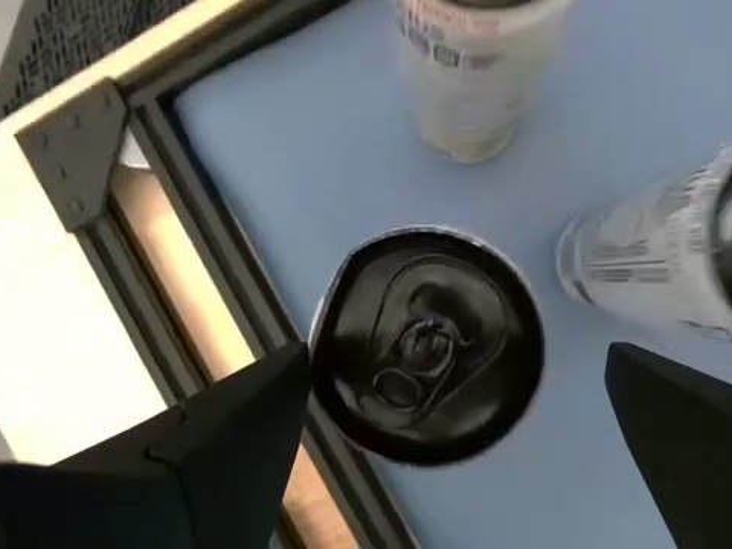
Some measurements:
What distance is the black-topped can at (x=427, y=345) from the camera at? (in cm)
10.6 centimetres

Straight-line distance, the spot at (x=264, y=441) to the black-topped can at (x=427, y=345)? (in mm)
39 millimetres

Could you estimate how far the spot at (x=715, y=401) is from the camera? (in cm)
7.0 centimetres

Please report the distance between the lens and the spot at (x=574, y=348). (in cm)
24.4 centimetres

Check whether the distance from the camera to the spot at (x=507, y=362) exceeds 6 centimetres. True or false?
True

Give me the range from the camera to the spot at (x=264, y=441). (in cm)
8.3 centimetres

